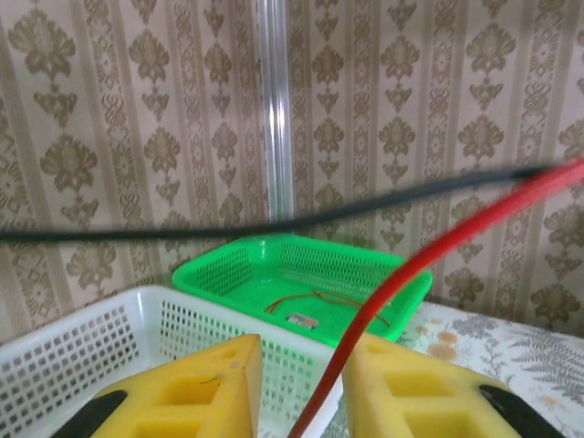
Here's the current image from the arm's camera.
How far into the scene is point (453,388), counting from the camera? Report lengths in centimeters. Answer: around 6.4 cm
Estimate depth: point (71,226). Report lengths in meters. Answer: around 0.452 m
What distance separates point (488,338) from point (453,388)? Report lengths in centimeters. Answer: around 56.9 cm
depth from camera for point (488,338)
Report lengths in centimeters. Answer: around 54.2 cm
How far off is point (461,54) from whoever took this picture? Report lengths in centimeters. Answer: around 56.8 cm
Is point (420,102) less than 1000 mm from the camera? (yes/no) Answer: yes
